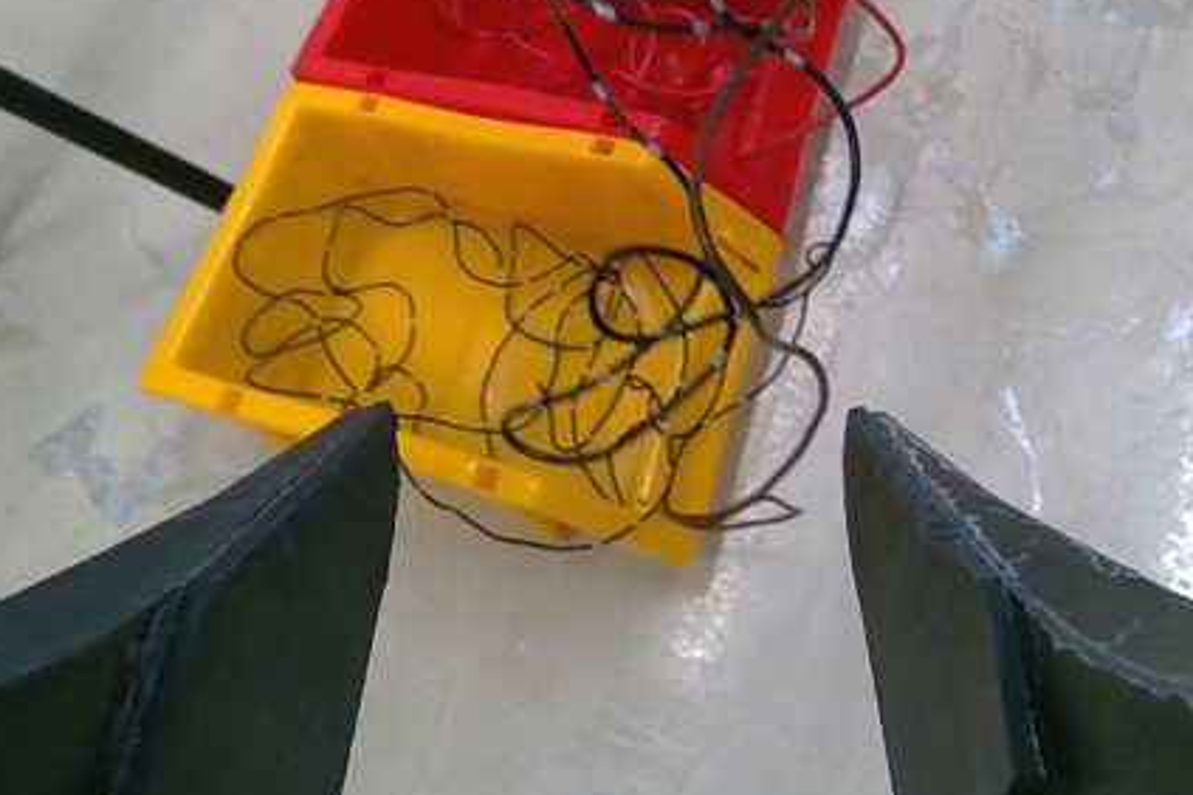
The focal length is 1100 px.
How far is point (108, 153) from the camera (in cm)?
38.4
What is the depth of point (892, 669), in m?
0.122
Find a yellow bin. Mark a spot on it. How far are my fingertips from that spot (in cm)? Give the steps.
Where the fingertips would meet: at (617, 441), depth ~ 14.8 cm
Yellow bin: at (407, 252), depth ~ 43.8 cm
Ahead = object depth - fingertip depth = 43.8 - 14.8 = 29.0 cm
Right of the fingertips ~ -9.9 cm
Down from the fingertips ~ -2.7 cm
Straight-line distance = sqrt(ahead**2 + right**2 + down**2) = sqrt(29.0**2 + (-9.9)**2 + (-2.7)**2) = 30.8 cm
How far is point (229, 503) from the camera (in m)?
0.111
